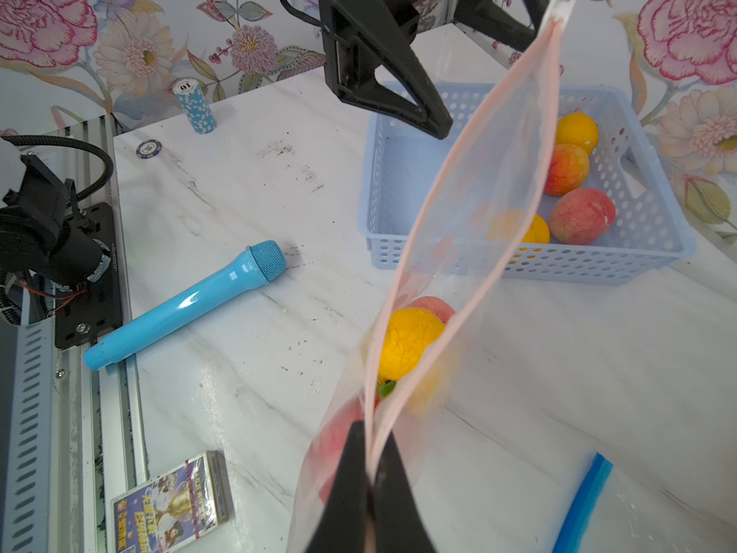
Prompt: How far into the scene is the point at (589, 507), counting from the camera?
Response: 28.4 centimeters

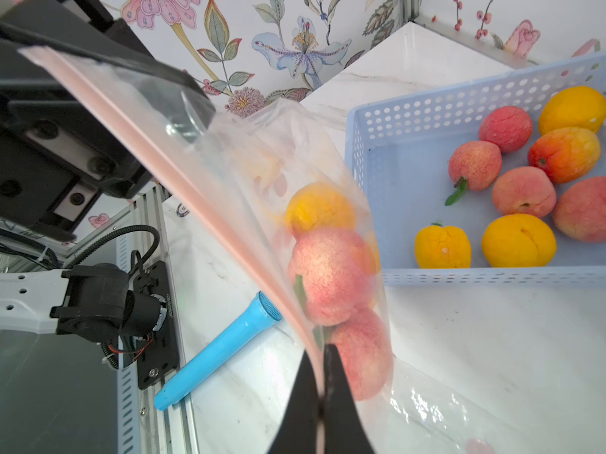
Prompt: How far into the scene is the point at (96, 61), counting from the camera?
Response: 7.9 centimeters

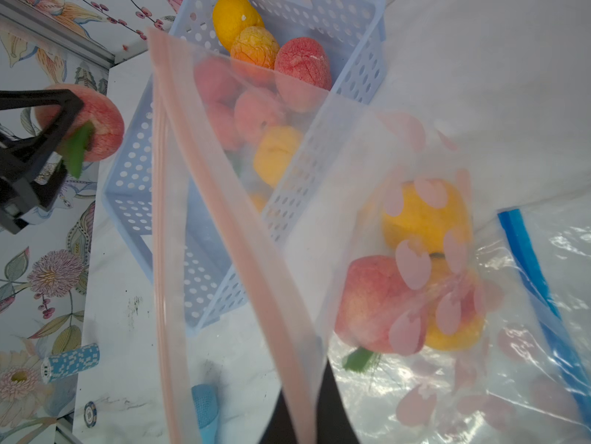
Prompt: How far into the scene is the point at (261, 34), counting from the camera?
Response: 27.0 centimeters

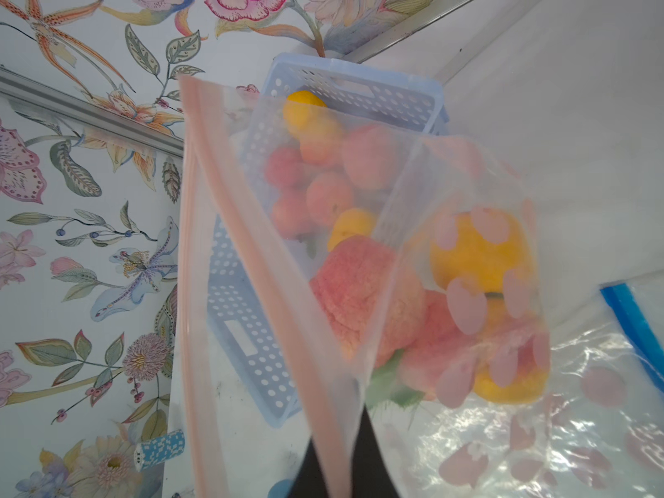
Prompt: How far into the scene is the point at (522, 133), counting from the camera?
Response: 24.7 centimeters

